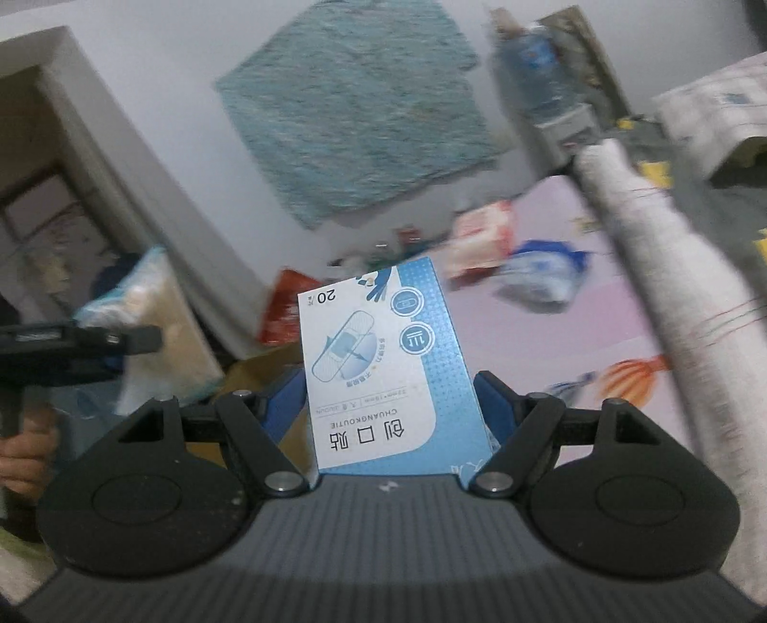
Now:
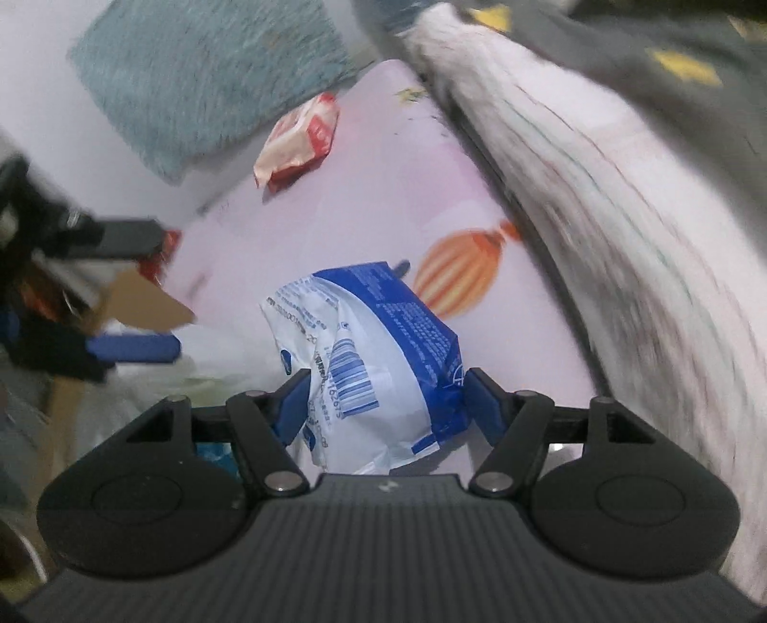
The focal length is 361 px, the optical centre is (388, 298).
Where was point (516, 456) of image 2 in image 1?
on the gripper
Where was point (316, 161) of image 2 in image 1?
[501, 266]
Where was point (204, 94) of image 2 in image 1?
[352, 154]
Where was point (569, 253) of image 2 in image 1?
[695, 385]
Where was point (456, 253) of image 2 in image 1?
[627, 375]
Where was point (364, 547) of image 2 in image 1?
on the gripper
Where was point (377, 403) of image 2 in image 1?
hidden
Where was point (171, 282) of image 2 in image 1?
hidden
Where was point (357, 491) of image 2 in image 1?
on the gripper
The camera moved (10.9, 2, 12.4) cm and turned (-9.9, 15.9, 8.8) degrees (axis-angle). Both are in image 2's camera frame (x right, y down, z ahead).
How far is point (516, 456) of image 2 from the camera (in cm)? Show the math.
Same point in image 1: it moves with the camera, so can't triangulate
Depth ≈ 6.5 cm
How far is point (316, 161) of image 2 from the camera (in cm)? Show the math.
Same point in image 1: (501, 266)
Lens distortion: too large to triangulate
Depth ≈ 47.5 cm
